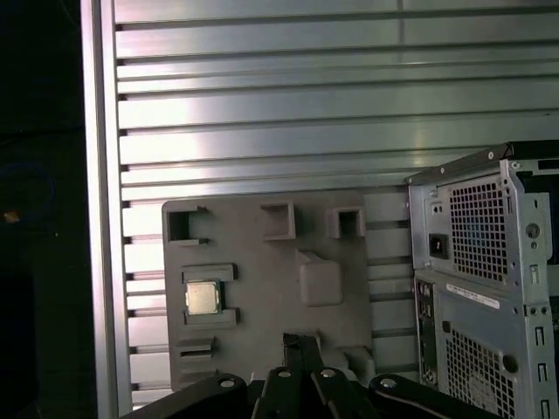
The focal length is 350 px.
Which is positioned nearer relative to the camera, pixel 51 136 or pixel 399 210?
pixel 399 210

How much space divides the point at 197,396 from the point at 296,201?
293 millimetres

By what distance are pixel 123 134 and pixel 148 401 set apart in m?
0.295

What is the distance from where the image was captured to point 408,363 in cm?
38.0

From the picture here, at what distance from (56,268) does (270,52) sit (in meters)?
1.197

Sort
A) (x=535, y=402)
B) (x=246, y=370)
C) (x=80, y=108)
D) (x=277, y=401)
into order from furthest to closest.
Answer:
(x=80, y=108) → (x=246, y=370) → (x=535, y=402) → (x=277, y=401)

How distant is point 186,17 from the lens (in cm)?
38.8

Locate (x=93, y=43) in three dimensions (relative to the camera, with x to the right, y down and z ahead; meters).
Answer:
(-0.209, -0.192, 0.385)

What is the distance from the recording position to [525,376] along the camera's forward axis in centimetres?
21.3

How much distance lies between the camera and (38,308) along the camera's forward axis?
120.5cm

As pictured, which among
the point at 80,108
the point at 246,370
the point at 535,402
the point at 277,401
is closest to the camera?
the point at 277,401

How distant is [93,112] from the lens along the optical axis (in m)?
0.382

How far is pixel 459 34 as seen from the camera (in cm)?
39.5

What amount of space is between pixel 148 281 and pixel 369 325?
0.806ft

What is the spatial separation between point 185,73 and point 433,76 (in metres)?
0.283

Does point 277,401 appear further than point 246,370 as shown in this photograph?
No

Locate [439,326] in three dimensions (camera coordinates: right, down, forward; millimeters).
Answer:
(150, 105, 322)

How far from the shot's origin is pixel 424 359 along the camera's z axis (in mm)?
358

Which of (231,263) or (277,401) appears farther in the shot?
(231,263)

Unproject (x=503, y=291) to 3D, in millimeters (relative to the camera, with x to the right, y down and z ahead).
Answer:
(157, 54, 240)

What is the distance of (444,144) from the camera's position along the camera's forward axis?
390 mm

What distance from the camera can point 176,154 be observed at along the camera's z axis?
38.3cm

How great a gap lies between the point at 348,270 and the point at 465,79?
258 mm
